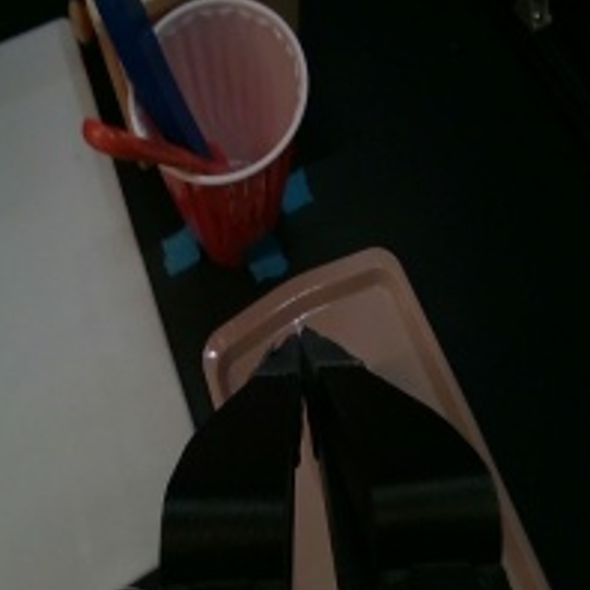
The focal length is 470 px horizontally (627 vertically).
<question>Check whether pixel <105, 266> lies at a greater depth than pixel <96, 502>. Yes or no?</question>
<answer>Yes</answer>
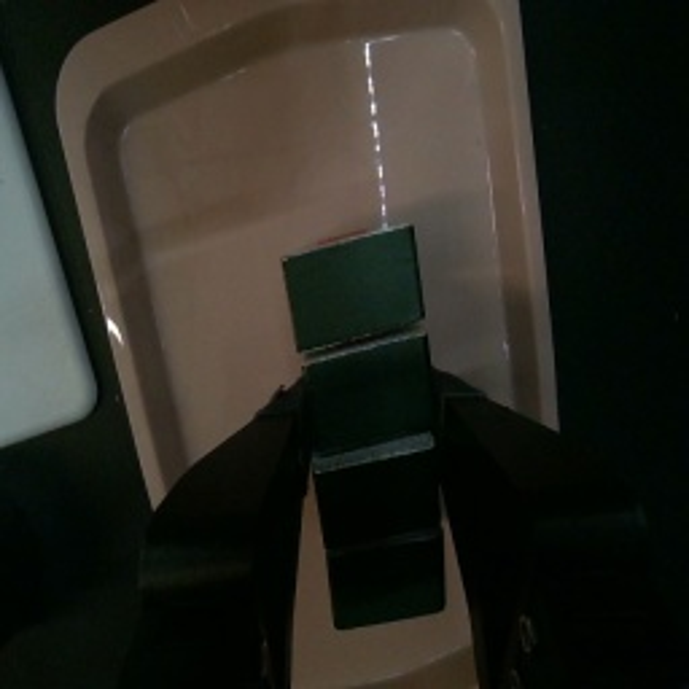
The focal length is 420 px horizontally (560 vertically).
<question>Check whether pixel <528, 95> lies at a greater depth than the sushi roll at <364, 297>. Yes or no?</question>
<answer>Yes</answer>
